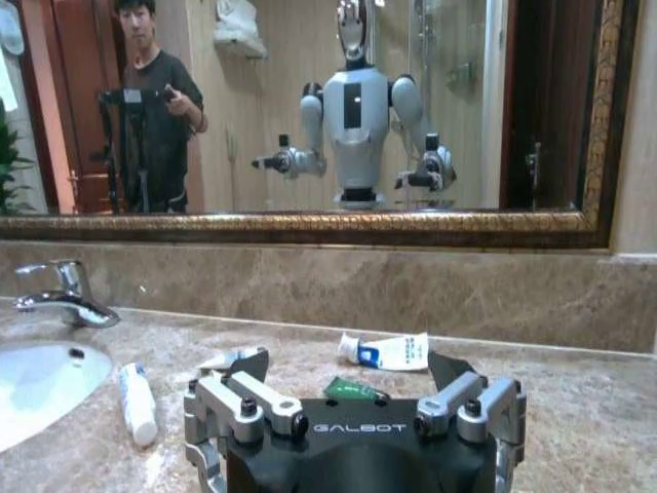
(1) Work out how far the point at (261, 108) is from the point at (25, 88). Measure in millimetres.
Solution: ~1632 millimetres
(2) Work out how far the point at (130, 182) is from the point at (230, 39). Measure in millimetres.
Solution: ~1155 millimetres
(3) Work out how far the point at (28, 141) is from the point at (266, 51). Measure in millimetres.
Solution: ~1596 millimetres
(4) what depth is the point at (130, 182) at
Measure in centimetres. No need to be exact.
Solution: ~161 centimetres
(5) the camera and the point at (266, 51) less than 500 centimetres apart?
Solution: Yes
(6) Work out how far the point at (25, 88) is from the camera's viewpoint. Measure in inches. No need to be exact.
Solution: ~63 inches
